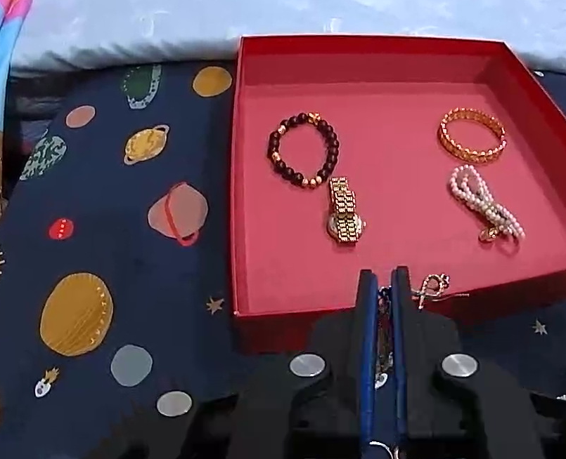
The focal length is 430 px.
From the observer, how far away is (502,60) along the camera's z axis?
33.7 cm

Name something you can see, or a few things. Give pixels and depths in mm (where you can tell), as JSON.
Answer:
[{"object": "gold watch", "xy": [344, 210], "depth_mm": 267}, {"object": "gold bangle", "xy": [471, 135]}, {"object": "dark bead bracelet", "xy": [304, 150]}, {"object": "pearl bracelet", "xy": [486, 204]}, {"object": "thin chain necklace", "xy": [431, 288]}]

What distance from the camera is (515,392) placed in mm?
67

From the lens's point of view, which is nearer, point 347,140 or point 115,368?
point 115,368

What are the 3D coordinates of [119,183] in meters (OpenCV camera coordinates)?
(-0.121, -0.030, 0.301)

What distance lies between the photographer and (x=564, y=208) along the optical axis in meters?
0.27

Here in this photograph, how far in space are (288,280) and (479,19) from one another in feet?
1.18

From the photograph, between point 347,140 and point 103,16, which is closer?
point 347,140

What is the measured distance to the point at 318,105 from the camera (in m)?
0.34

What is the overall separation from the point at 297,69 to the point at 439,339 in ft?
1.01

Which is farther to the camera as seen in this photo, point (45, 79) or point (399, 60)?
point (45, 79)

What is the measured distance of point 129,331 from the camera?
0.763ft

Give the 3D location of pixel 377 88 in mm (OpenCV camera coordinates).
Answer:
(81, -124, 358)

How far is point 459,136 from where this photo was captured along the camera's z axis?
1.056 ft

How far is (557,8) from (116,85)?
1.839 ft

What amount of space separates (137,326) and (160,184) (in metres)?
0.11

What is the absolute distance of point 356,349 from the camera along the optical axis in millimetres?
89

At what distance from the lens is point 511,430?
0.06 metres
